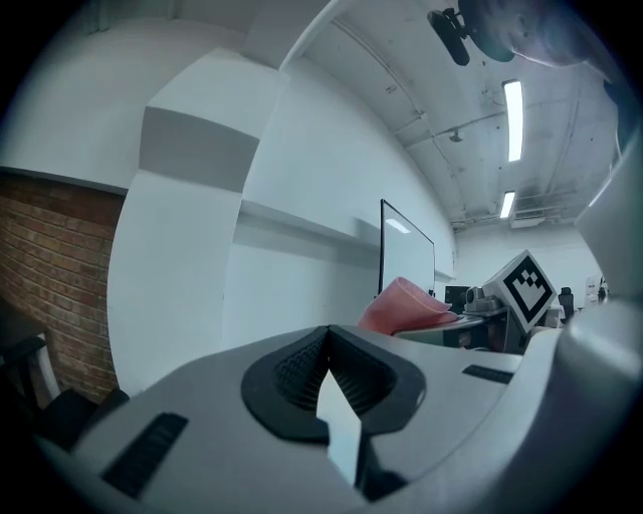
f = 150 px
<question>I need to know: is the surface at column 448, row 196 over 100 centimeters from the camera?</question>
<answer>yes</answer>
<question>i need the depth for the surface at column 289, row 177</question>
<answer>66.2 centimeters</answer>
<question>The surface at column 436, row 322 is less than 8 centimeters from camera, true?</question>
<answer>no</answer>
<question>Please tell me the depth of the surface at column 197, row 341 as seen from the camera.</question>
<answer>36.1 centimeters</answer>
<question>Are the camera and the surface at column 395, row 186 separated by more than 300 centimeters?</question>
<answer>no</answer>
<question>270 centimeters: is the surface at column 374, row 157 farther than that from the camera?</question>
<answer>no</answer>
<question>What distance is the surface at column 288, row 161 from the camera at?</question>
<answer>66.2 centimeters</answer>
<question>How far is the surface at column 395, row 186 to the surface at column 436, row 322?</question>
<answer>161.8 centimeters</answer>
